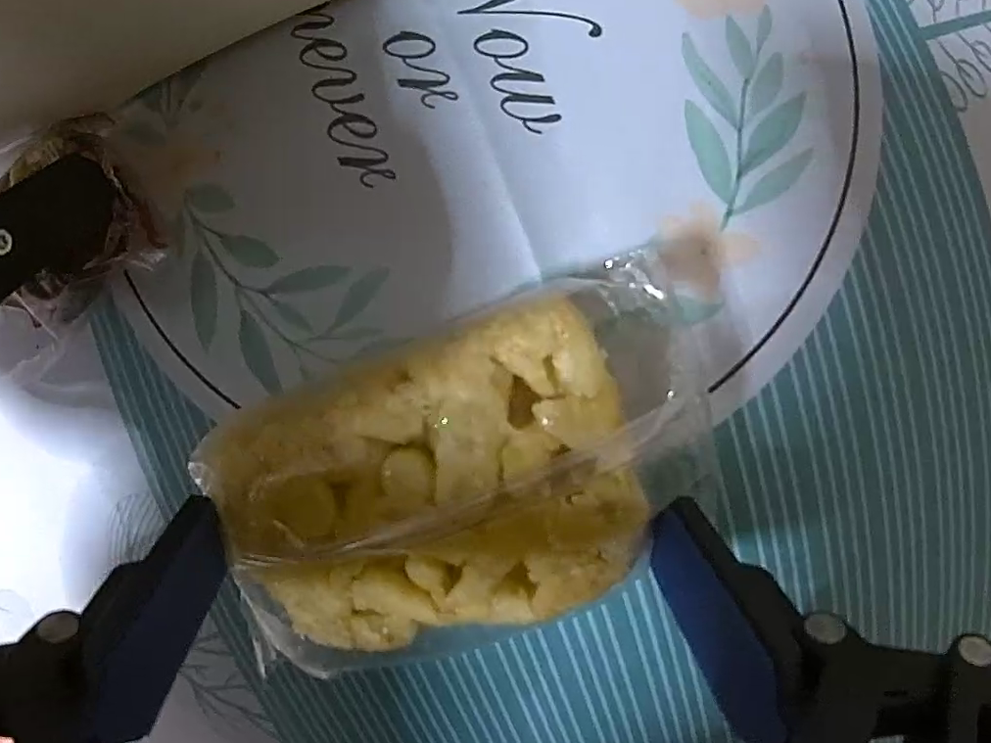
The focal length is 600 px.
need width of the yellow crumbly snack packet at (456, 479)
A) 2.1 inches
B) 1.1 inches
A
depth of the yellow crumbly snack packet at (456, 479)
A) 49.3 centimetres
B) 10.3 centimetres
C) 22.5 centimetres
B
